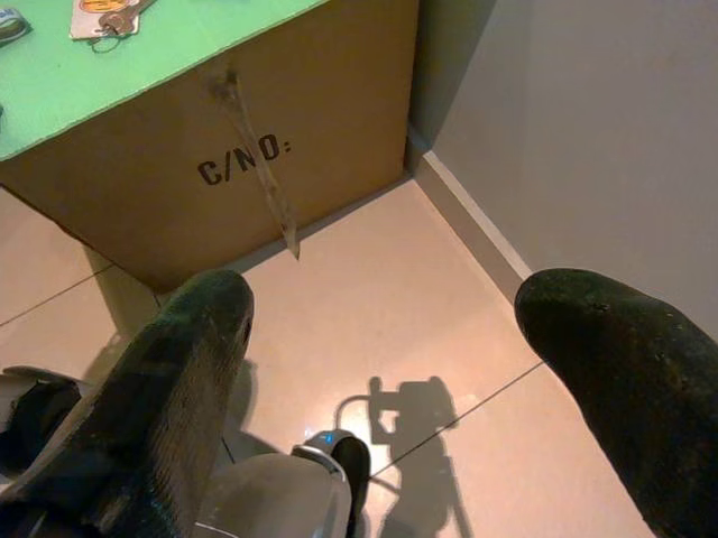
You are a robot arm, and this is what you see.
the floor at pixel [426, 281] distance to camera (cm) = 77.7
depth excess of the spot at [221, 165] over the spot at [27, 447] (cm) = 15.2
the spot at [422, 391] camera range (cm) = 71.7
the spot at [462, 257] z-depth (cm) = 78.8
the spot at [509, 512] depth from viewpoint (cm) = 65.2
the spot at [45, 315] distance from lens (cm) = 80.7
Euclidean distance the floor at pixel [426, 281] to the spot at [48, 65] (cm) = 58.6
